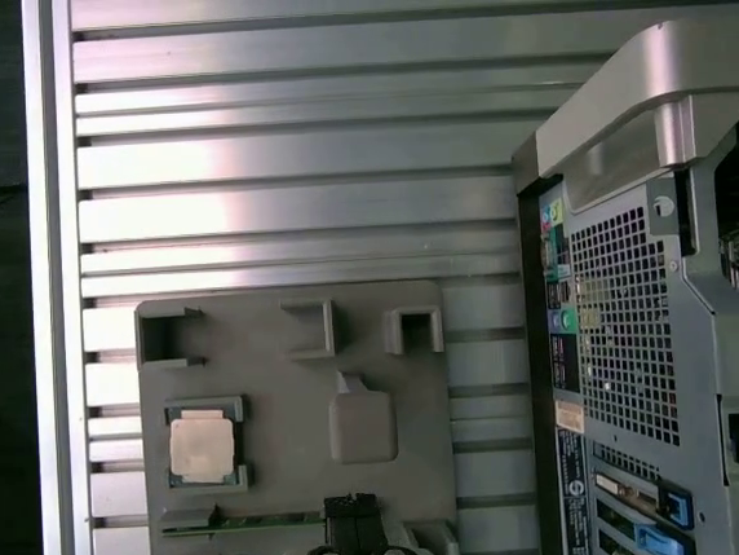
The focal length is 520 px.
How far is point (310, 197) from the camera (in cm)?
37.4
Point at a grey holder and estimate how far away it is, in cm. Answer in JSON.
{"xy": [300, 375], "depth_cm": 36.4}
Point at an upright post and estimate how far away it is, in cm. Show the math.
Location: (361, 419)
Edges: (330, 418), (394, 418)
Apparent size = 394 - 330 = 64 px
True size ≈ 2.8 cm
Distance from the camera = focal length * true size / apparent size = 520 * 2.8 / 64 = 22.8 cm
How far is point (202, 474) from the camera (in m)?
0.348
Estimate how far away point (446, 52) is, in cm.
37.5
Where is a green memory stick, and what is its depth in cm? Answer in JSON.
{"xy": [248, 520], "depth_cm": 35.1}
